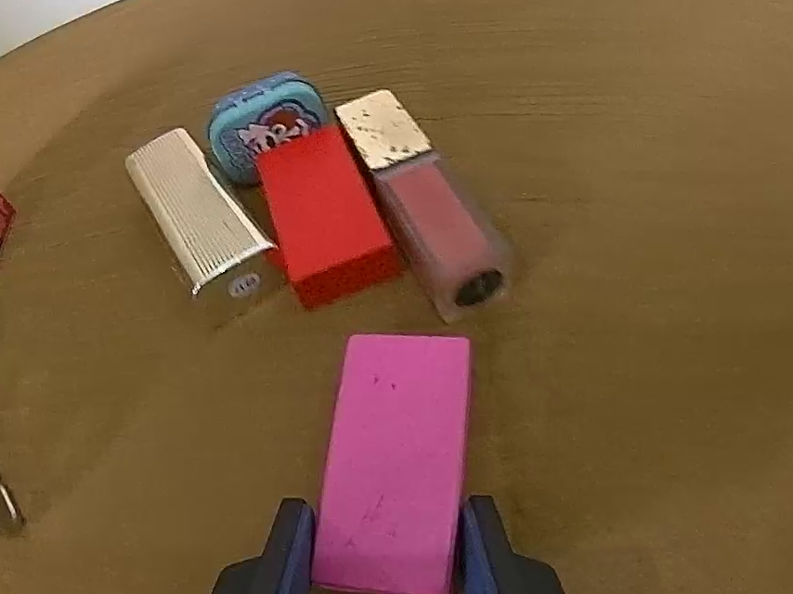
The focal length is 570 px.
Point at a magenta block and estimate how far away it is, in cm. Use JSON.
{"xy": [393, 469], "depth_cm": 12.6}
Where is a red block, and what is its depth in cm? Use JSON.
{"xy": [336, 247], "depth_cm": 17.0}
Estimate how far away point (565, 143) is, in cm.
20.7
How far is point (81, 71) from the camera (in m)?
0.316
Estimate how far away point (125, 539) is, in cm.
16.6
